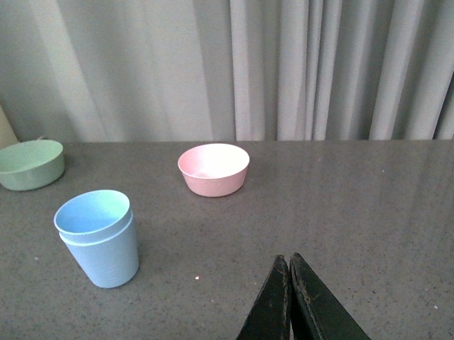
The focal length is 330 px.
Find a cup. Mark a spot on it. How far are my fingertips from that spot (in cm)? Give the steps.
Where the fingertips would meet: pixel (286, 262), depth ≈ 10.0 cm
Cup: pixel (94, 222), depth ≈ 39.1 cm
Ahead = object depth - fingertip depth = 39.1 - 10.0 = 29.1 cm
Right of the fingertips ≈ -20.7 cm
Down from the fingertips ≈ 1.7 cm
Distance = sqrt(ahead^2 + right^2 + down^2) = sqrt(29.1^2 + (-20.7)^2 + 1.7^2) = 35.8 cm
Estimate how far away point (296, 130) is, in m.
0.702
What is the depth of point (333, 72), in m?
0.640
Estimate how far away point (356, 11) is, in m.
0.595
